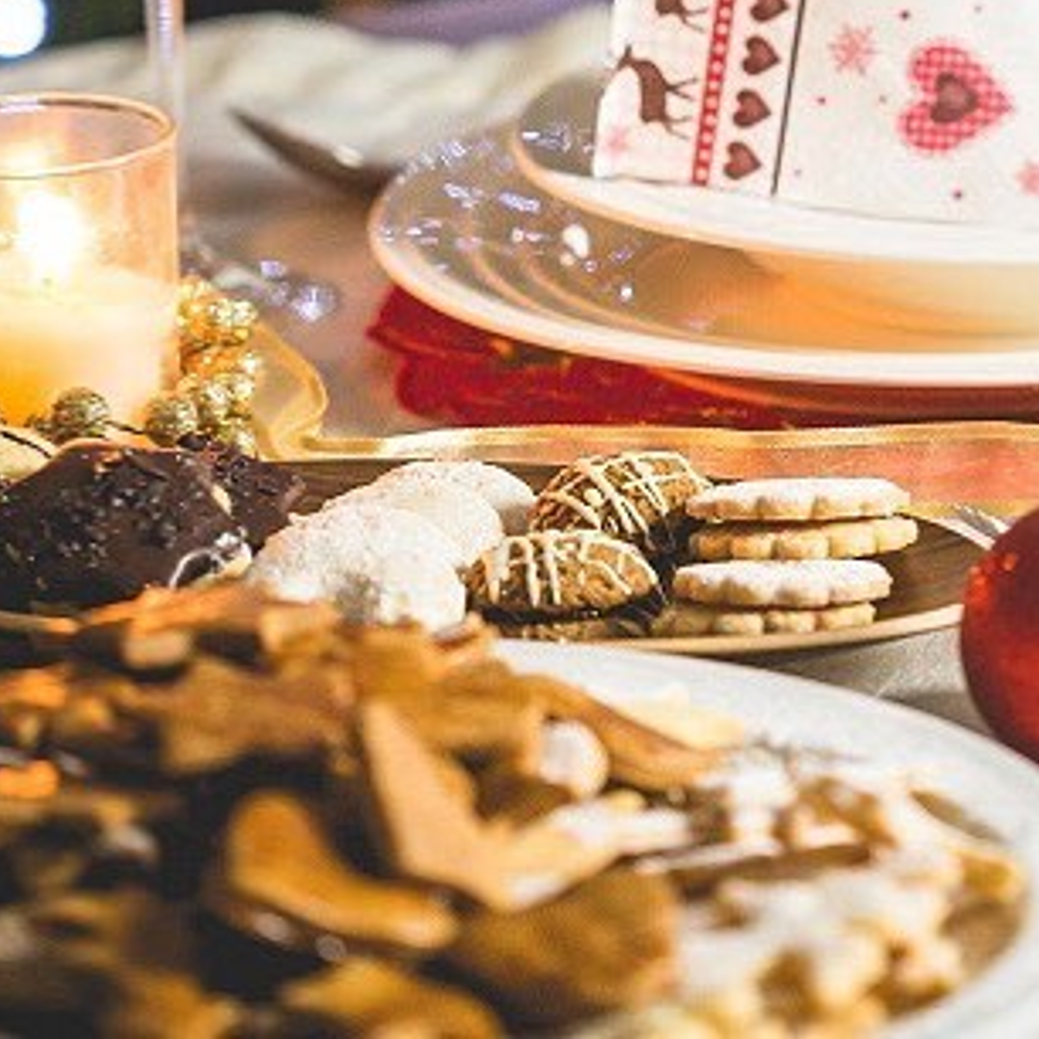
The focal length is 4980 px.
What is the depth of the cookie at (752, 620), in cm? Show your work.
Opposite edges: (653, 621), (874, 620)
True span: about 3.9 cm
Span in pixels = sqrt((874 - 653)^2 + (621 - 620)^2) = 221 px
Depth = focal length * true span / span in pixels = 4980 * 3.9 / 221 = 87.9 cm
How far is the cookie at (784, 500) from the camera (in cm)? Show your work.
Opposite edges: (686, 500), (910, 500)
True span: about 4.0 cm
Span in pixels = 910 - 686 = 224 px
Depth = focal length * true span / span in pixels = 4980 * 4.0 / 224 = 88.9 cm
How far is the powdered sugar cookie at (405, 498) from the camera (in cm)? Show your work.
Opposite edges: (350, 491), (495, 547)
True span: about 2.9 cm
Span in pixels = sqrt((495 - 350)^2 + (547 - 491)^2) = 155 px
Depth = focal length * true span / span in pixels = 4980 * 2.9 / 155 = 93.2 cm
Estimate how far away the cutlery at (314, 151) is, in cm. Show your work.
Opposite edges: (231, 118), (395, 176)
True span: about 4.3 cm
Span in pixels = sqrt((395 - 231)^2 + (176 - 118)^2) = 174 px
Depth = focal length * true span / span in pixels = 4980 * 4.3 / 174 = 123.1 cm
